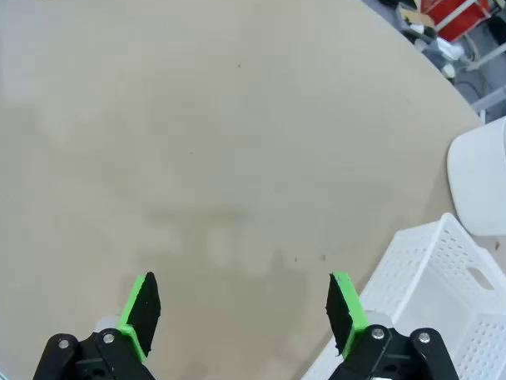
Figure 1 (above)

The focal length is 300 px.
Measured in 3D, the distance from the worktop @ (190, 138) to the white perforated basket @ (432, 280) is 287 millimeters.
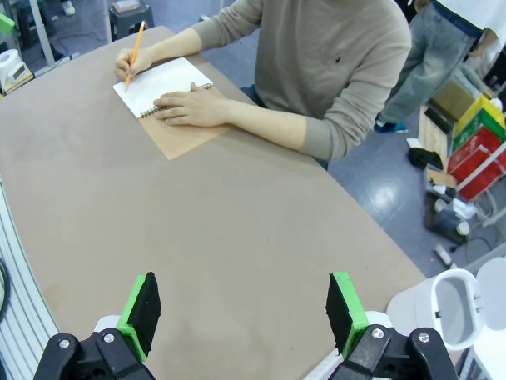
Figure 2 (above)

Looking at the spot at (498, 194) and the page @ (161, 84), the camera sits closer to the page @ (161, 84).
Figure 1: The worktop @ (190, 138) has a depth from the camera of 253 millimeters.
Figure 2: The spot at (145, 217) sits 516 millimeters from the camera.
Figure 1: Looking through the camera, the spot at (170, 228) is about 239 millimeters away.
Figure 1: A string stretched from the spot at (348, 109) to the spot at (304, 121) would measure 54 millimeters.
